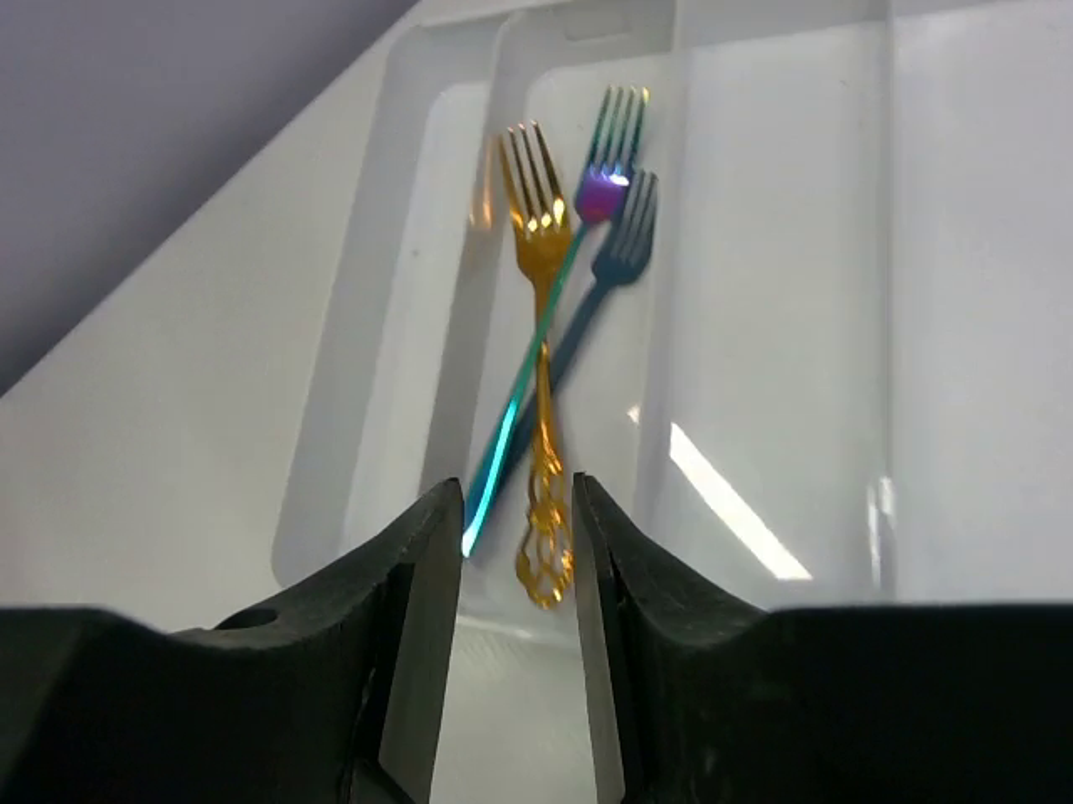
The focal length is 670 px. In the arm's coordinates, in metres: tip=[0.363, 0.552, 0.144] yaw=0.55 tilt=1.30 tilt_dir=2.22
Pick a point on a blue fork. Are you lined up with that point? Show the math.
Blue fork: pixel (616, 138)
Spot straight below the gripper: (629, 568)
Error right in the image ≈ 0.012 m
Error up in the image ≈ 0.180 m
Image right, in the arm's axes = (cos(yaw), sin(yaw)) = (cos(0.55), sin(0.55)) = (0.853, 0.523)
Image up, in the arm's axes = (-sin(yaw), cos(yaw)) = (-0.523, 0.853)
Move = error right × image right + error up × image up = 0.012 × (0.853, 0.523) + 0.180 × (-0.523, 0.853) = (-0.084, 0.160) m
New position = tip + move = (0.363, 0.552) + (-0.084, 0.160) = (0.279, 0.712) m
Distance to move = √((-0.084)² + 0.160²) = 0.181 m
Lined up (within 0.02 m)? 0.181 ≥ 0.02, so no
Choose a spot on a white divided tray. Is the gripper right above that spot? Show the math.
White divided tray: pixel (844, 159)
Spot straight below the gripper: (629, 568)
Error right in the image ≈ 0.100 m
Error up in the image ≈ 0.151 m
Image right, in the arm's axes = (cos(yaw), sin(yaw)) = (cos(0.55), sin(0.55)) = (0.853, 0.523)
Image up, in the arm's axes = (-sin(yaw), cos(yaw)) = (-0.523, 0.853)
Move = error right × image right + error up × image up = 0.100 × (0.853, 0.523) + 0.151 × (-0.523, 0.853) = (0.006, 0.181) m
New position = tip + move = (0.363, 0.552) + (0.006, 0.181) = (0.369, 0.733) m
Distance to move = √(0.006² + 0.181²) = 0.181 m
Lined up (within 0.02 m)? 0.181 ≥ 0.02, so no
